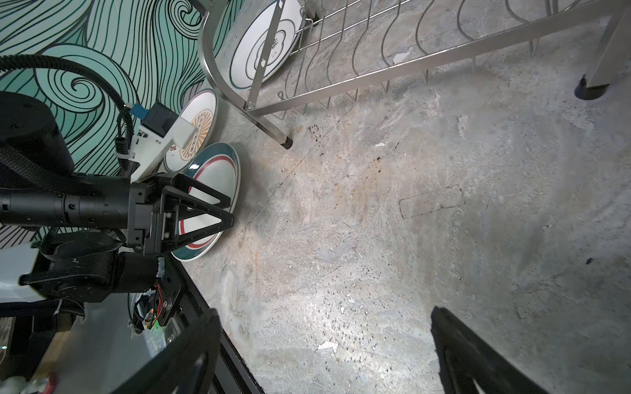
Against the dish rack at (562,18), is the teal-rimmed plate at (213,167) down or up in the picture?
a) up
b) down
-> b
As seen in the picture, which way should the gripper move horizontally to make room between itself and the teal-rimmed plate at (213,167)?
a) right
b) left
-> a
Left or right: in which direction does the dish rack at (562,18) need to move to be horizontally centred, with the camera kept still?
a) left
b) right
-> a
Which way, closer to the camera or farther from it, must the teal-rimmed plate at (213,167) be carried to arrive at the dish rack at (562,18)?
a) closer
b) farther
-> a
